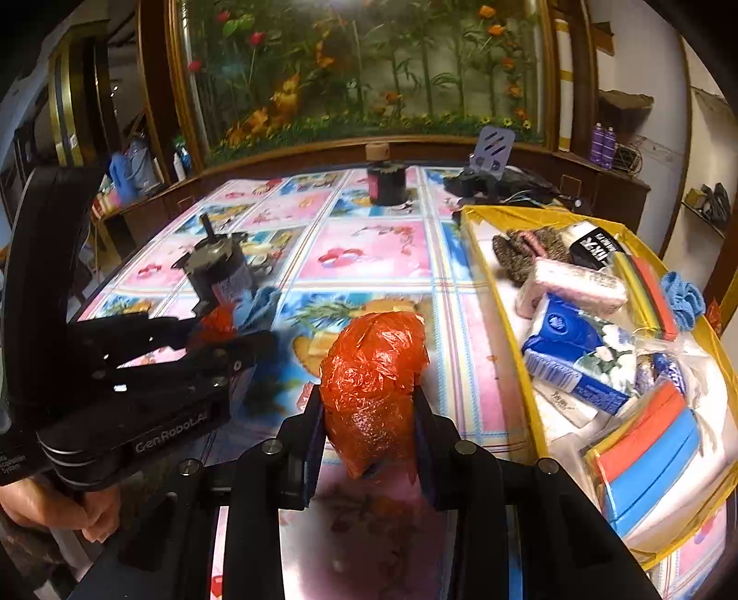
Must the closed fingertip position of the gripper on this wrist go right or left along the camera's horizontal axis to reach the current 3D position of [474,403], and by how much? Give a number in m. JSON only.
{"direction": "right", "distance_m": 0.066}

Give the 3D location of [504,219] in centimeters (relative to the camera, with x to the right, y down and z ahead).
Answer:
(15.3, -10.8, 26.7)

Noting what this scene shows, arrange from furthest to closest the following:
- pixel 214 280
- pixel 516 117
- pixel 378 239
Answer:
pixel 516 117
pixel 378 239
pixel 214 280

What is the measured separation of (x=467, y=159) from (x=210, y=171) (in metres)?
1.281

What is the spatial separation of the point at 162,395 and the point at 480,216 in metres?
0.306

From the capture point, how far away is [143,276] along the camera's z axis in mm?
326

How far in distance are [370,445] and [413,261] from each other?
20.9 centimetres

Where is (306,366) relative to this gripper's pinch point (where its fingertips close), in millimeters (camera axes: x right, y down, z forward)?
(-41, -4, 63)

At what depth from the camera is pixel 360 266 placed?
276mm

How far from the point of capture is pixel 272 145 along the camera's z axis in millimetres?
1148

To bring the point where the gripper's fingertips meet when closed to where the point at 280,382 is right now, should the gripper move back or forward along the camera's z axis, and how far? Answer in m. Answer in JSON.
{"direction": "forward", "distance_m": 0.054}

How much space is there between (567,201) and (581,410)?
0.414 meters

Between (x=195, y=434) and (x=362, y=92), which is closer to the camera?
(x=195, y=434)

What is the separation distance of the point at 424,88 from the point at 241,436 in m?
1.420

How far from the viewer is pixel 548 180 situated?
41.29 inches

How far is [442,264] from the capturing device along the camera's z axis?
0.265m

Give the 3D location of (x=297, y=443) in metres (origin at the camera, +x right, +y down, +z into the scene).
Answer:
(-0.021, 0.040, 0.083)

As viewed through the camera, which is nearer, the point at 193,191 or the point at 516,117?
the point at 516,117

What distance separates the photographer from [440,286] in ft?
0.790

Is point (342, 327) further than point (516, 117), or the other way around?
point (516, 117)

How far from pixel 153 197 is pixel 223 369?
5.416ft

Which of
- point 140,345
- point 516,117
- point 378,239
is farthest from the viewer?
point 516,117

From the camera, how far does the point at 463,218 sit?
260mm

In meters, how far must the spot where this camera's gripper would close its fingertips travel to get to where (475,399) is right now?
0.075

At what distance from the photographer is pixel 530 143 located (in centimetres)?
98.0

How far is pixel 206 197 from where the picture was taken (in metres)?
0.543

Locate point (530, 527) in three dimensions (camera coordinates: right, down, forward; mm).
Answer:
(45, 57, 51)
